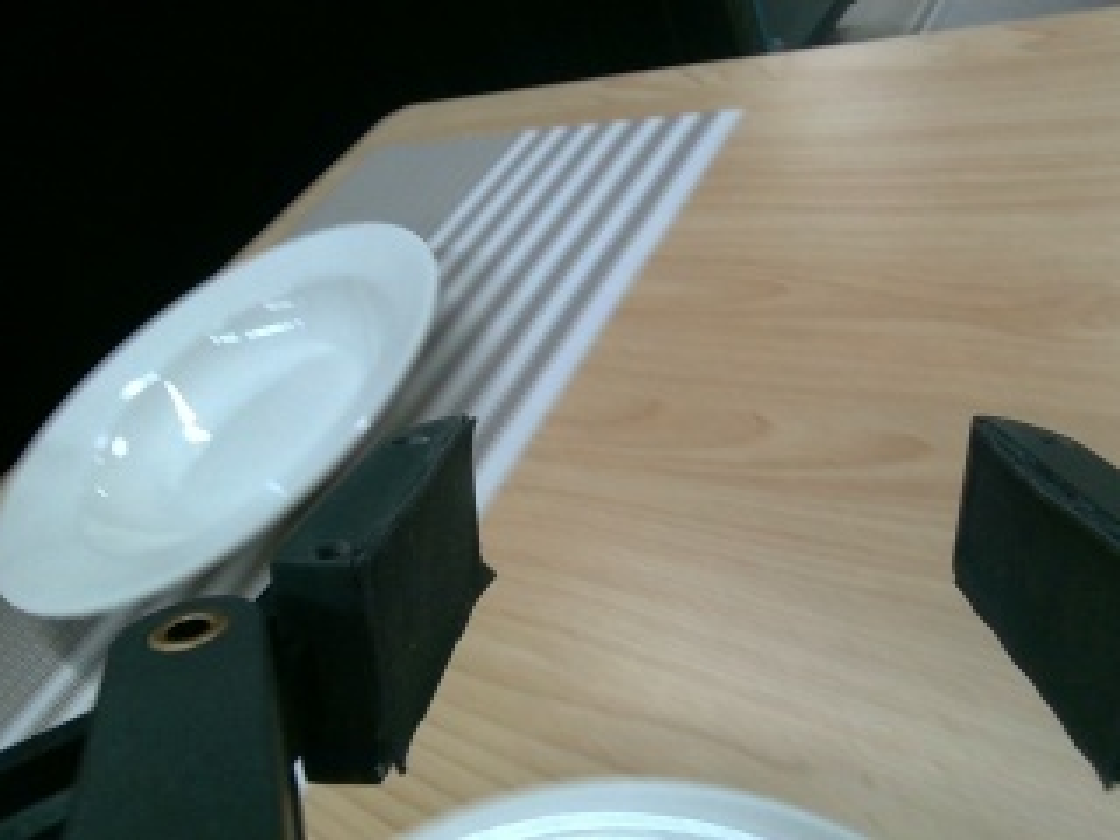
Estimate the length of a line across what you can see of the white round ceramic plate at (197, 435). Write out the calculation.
True span ≈ 21.0 cm
Edge pixels: (8, 596), (423, 241)
Span in the image = √((423 − 8)² + (596 − 241)²) = 546 px
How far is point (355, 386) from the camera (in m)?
0.342
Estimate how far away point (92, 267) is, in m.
1.002
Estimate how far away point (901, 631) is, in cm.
18.4
